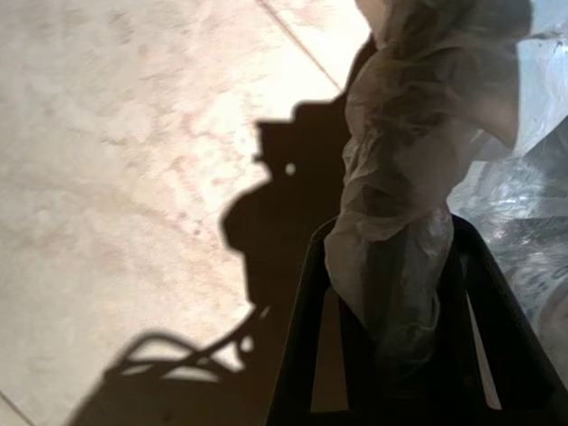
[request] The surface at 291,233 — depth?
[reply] 40.0 cm
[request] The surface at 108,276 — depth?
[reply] 39.0 cm
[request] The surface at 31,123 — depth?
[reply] 41.1 cm
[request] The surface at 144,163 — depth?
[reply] 40.3 cm
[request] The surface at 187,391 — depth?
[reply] 37.9 cm
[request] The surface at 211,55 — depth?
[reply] 43.6 cm
